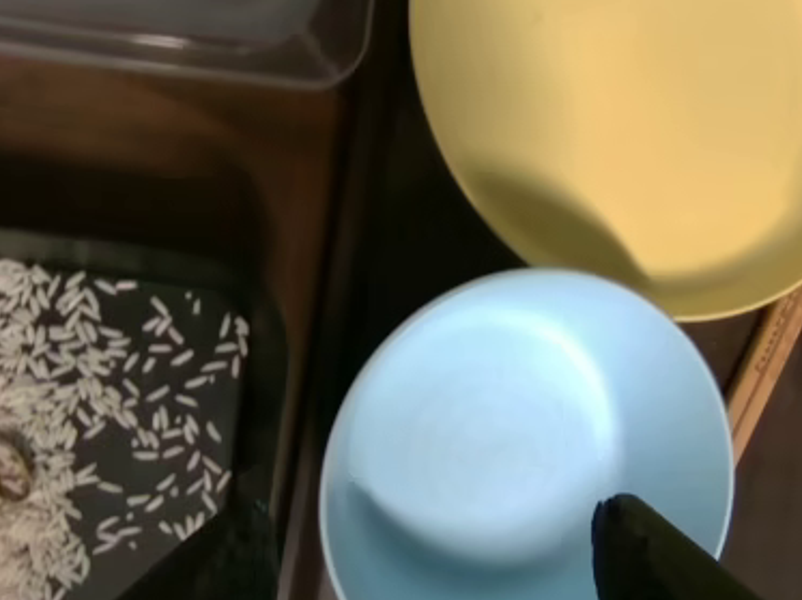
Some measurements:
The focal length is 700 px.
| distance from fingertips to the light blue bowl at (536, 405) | 14.6 centimetres |
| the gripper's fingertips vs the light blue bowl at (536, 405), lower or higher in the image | lower |
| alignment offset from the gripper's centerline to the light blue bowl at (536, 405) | right by 3.7 centimetres, then down by 6.8 centimetres |
